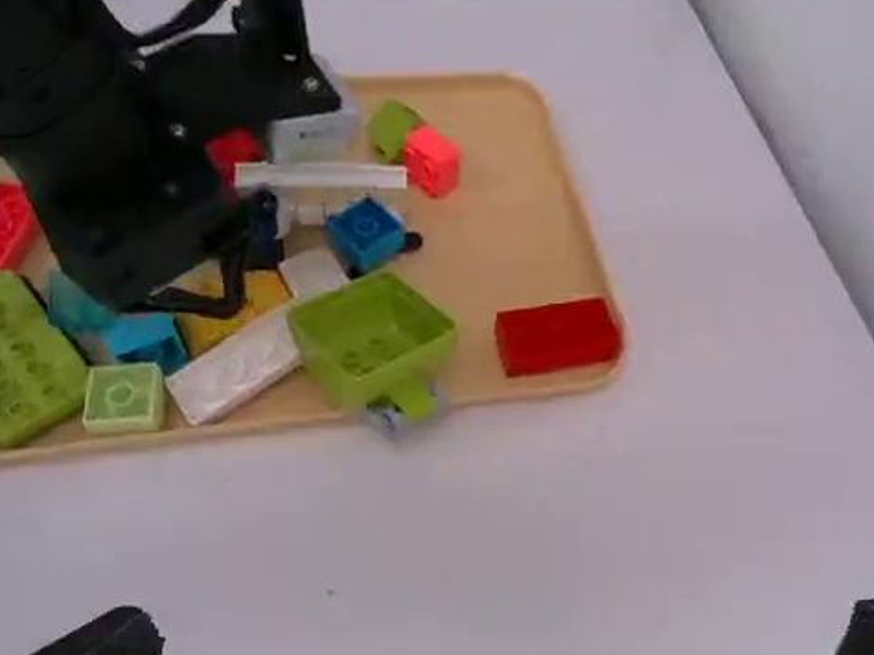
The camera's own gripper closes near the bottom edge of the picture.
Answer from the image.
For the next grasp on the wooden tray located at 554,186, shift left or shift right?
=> right
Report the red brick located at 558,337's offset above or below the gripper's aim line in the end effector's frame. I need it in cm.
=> down by 8.0 centimeters
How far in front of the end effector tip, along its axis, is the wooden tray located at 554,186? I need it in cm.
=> approximately 42.6 centimeters
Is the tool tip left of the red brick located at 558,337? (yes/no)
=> yes
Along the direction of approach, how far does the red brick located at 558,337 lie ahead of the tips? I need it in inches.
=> approximately 11.8 inches
